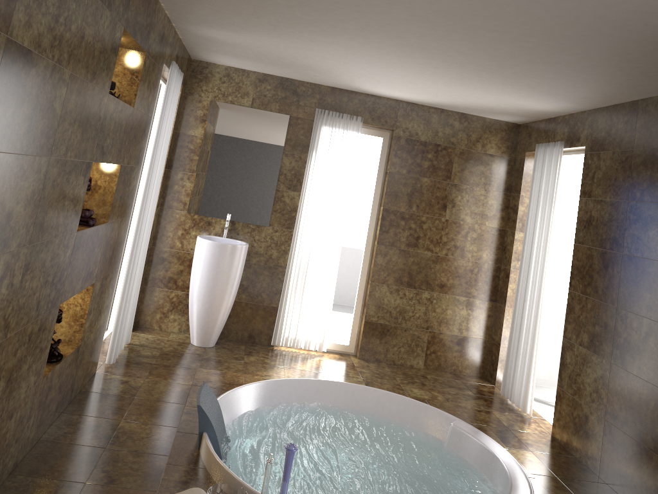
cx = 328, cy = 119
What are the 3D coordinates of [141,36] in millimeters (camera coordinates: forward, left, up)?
(3294, 1115, 491)

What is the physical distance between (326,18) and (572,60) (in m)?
1.48

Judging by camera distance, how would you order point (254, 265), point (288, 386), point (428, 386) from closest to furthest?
point (288, 386) < point (428, 386) < point (254, 265)

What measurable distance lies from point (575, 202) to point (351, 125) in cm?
223

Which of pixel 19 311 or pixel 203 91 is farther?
pixel 203 91

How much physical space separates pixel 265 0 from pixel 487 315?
3.90 meters

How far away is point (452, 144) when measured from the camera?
5546 mm

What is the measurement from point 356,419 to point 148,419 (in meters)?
1.30

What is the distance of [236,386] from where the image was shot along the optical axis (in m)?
3.68

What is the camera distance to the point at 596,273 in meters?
3.99

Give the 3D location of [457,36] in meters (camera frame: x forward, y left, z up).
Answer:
(3.24, -0.75, 0.48)

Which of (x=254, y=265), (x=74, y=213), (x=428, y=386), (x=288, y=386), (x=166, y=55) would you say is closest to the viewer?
(x=74, y=213)

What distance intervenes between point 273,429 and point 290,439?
120mm

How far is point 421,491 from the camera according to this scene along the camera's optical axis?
2840 mm

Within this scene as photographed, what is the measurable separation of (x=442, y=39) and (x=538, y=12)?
75 centimetres

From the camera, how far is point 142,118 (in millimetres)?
3731

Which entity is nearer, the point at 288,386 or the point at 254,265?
the point at 288,386

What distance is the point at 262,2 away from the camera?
3253 mm

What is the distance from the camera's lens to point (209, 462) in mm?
2588

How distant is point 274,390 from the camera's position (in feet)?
11.9

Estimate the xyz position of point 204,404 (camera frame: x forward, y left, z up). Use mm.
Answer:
(2861, 644, -1467)

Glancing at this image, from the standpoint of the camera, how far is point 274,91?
5378 mm

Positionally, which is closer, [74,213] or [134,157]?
[74,213]
